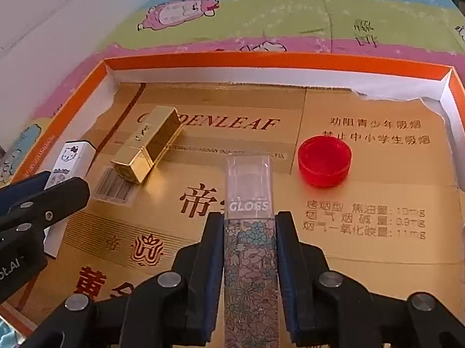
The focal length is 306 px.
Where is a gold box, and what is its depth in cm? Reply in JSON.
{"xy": [150, 150], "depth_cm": 19.2}
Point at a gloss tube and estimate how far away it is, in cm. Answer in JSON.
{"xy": [249, 242], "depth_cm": 11.2}
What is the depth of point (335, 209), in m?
0.16
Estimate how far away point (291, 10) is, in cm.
33.9
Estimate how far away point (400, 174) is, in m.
0.16
